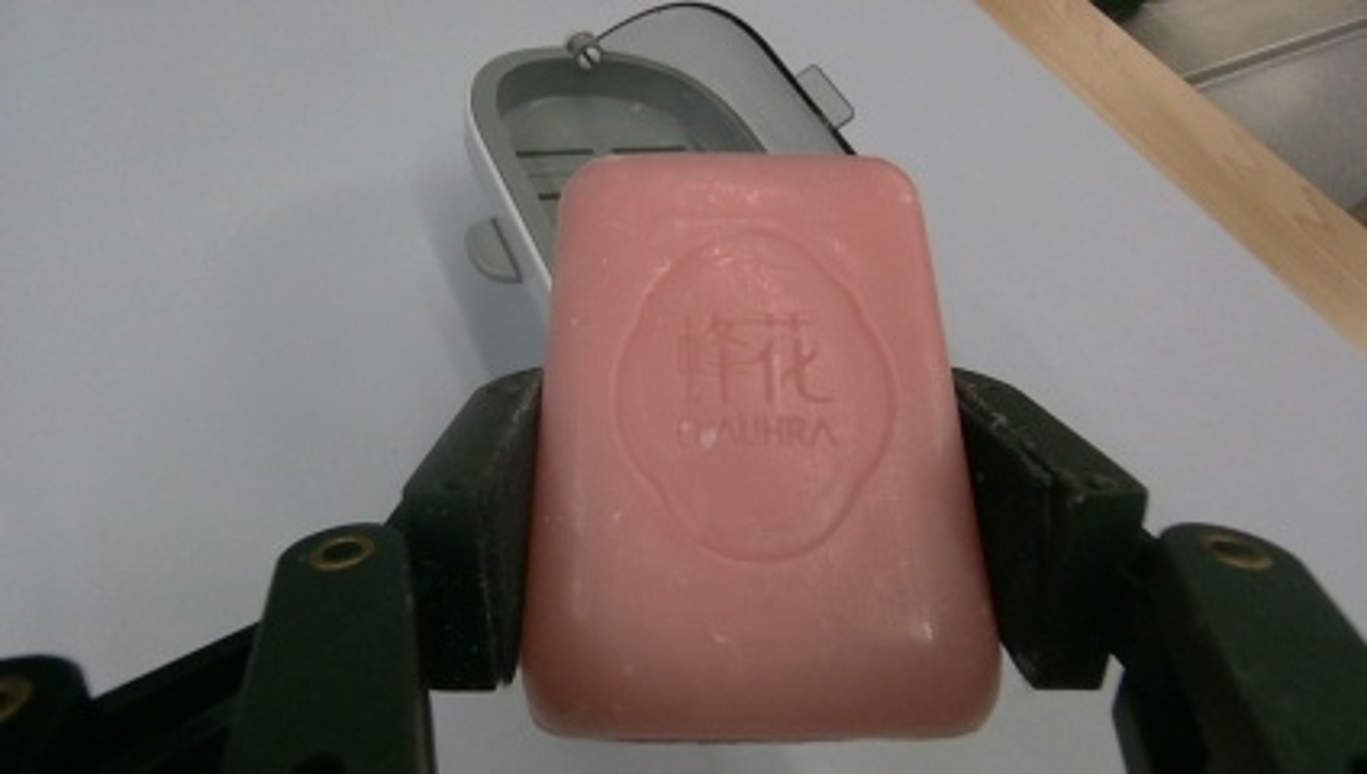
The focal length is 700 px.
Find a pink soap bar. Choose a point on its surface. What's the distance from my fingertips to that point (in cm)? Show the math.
Where the fingertips would meet: pixel (737, 427), depth ≈ 11.2 cm
Pink soap bar: pixel (762, 607), depth ≈ 6.9 cm
Ahead = object depth - fingertip depth = 6.9 - 11.2 = -4.3 cm
Right of the fingertips ≈ -0.1 cm
Down from the fingertips ≈ 1.5 cm
Straight-line distance = √(ahead² + right² + down²) = √((-4.3)² + (-0.1)² + 1.5²) = 4.6 cm
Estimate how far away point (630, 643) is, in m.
0.068
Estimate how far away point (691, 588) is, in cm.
7.0
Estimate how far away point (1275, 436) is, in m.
0.217
